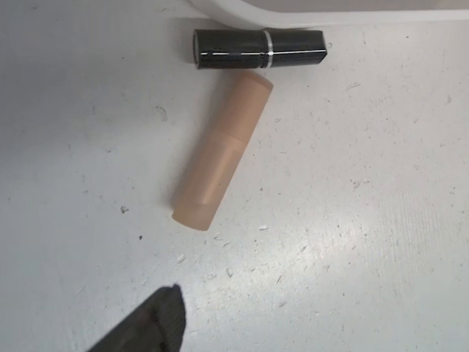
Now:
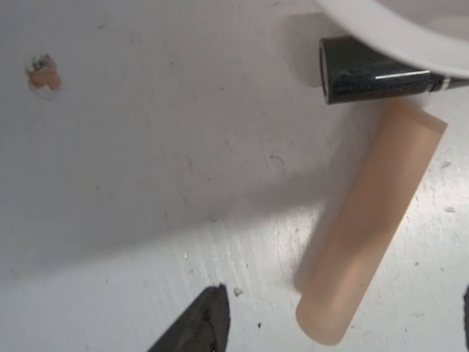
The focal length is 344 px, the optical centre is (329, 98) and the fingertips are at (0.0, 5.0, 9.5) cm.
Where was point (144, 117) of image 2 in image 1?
[60, 72]
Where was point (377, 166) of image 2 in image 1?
[231, 111]
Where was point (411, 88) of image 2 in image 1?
[249, 59]
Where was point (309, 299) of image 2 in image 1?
[182, 205]
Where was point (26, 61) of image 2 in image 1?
out of view
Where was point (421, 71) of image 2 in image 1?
[257, 52]
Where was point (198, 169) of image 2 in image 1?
[99, 112]
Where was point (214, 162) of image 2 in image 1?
[112, 108]
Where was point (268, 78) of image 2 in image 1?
[157, 55]
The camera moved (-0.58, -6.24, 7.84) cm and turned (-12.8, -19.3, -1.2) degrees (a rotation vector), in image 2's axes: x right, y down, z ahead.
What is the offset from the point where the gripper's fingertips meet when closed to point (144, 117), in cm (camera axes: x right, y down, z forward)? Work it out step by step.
In image 1: (60, 72)
Lens distortion: small
With the camera's turn undone = (60, 72) rotated by (12.8, 19.3, 1.2) degrees = (207, -1)
Disparity in y = -1 − 117 = -118 px
Pixels from centre = -1 − 98 = -99 px
Depth = (focal length × move down − pixels from centre × move ahead) / disparity = (344 × (-6.24) − (-99) × 7.84) / (-118) = (-2146.56 − (-776.16)) / (-118) = -1370.4 / (-118) = 11.6 cm
Right of the camera = (x − centre x) × depth / focal length = (144 − 329) × 11.6 / 344 = -6.2 cm
Down from the camera = (y − centre y) × depth / focal length = (117 − 98) × 11.6 / 344 = 0.6 cm
Offset = (right, down, depth) − fingertips = (-6.2, 0.6, 11.6) − (0.0, 5.0, 9.5) = (-6.2, -4.4, 2.1) cm
Between the fingers? no
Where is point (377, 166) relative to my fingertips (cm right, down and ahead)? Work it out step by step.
In image 1: (231, 111)
Lens distortion: small
With the camera's turn undone = (231, 111) rotated by (12.8, 19.3, 1.2) degrees = (350, 33)
Disparity in y = 33 − 166 = -133 px
Pixels from centre = 33 − 98 = -65 px
Depth = (focal length × move down − pixels from centre × move ahead) / disparity = (344 × (-6.24) − (-65) × 7.84) / (-133) = (-2146.56 − (-509.6)) / (-133) = -1636.96 / (-133) = 12.3 cm
Right of the camera = (x − centre x) × depth / focal length = (377 − 329) × 12.3 / 344 = 1.7 cm
Down from the camera = (y − centre y) × depth / focal length = (166 − 98) × 12.3 / 344 = 2.4 cm
Offset = (right, down, depth) − fingertips = (1.7, 2.4, 12.3) − (0.0, 5.0, 9.5) = (1.7, -2.6, 2.8) cm
Between the fingers? no
